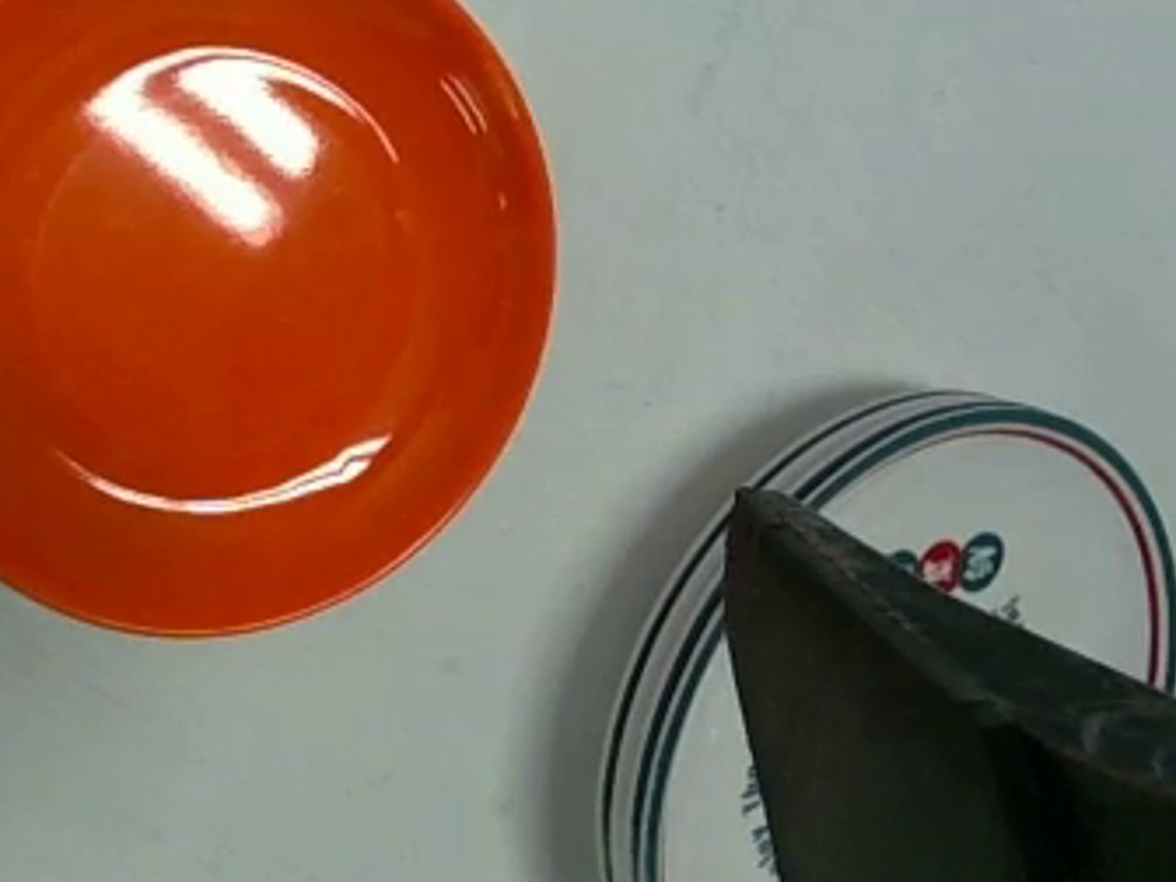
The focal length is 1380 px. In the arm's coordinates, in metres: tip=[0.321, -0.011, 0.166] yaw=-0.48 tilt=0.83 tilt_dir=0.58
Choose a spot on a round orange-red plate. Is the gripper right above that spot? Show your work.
Round orange-red plate: pixel (208, 260)
Where the gripper would land: (19, 325)
Error right in the image ≈ 0.041 m
Error up in the image ≈ 0.011 m
Image right, in the arm's axes = (cos(yaw), sin(yaw)) = (cos(-0.48), sin(-0.48)) = (0.887, -0.462)
Image up, in the arm's axes = (-sin(yaw), cos(yaw)) = (0.462, 0.887)
Move = error right * image right + error up * image up = 0.041 * (0.887, -0.462) + 0.011 * (0.462, 0.887) = (0.041, -0.009) m
Target = tip + move = (0.321, -0.011) + (0.041, -0.009) = (0.362, -0.020) m
Distance to move = sqrt(0.041^2 + (-0.009)^2) = 0.042 m
Lined up (within 0.02 m)? 0.042 >= 0.02, so no
